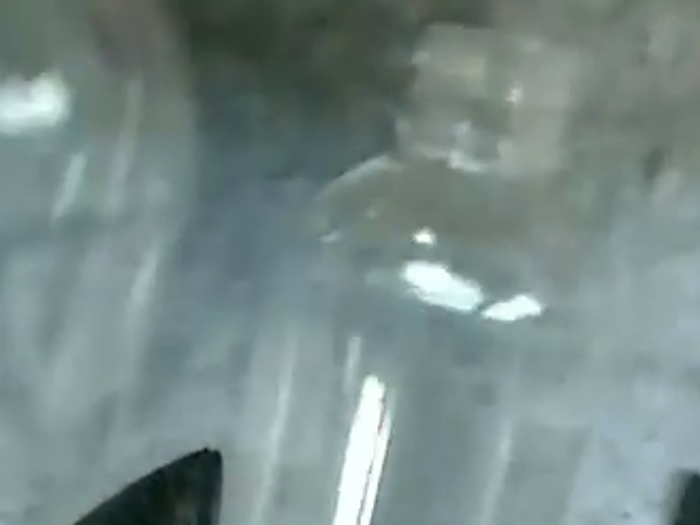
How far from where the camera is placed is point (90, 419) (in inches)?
5.33

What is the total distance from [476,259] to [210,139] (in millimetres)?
39

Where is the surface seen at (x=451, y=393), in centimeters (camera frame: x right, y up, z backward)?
(1.4, -1.8, -13.3)

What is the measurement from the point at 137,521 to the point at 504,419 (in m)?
0.055

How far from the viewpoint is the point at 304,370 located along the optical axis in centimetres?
13.3

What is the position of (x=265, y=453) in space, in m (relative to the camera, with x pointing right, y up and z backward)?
(-0.012, -0.027, -0.136)

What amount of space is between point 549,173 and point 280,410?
0.049 m

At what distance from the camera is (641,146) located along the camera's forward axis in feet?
0.409

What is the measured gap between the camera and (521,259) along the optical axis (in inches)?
5.06

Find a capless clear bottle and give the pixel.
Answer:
(447, 370)

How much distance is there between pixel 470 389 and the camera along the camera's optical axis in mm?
133

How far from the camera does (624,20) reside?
122 millimetres

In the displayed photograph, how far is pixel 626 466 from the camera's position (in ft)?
0.442

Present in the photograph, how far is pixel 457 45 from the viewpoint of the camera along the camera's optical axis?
0.123 m

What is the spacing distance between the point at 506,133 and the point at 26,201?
0.064 m
